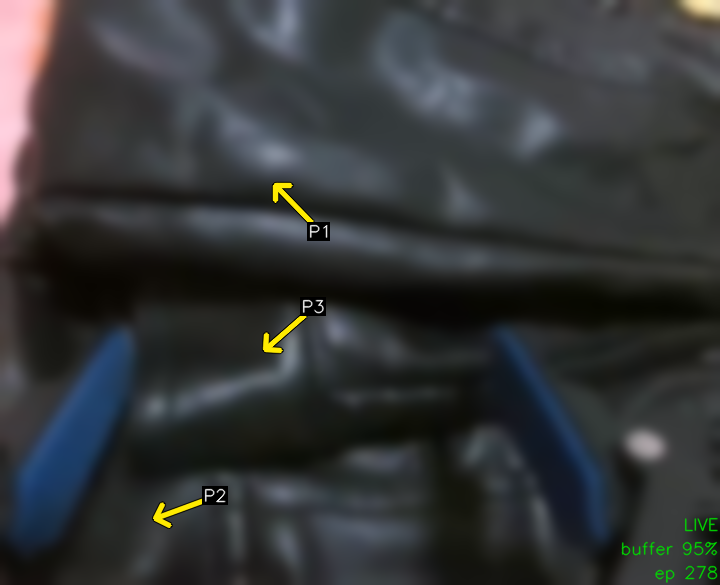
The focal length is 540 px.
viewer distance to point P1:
0.12 meters
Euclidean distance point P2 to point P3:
0.05 meters
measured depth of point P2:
0.10 meters
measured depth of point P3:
0.12 meters
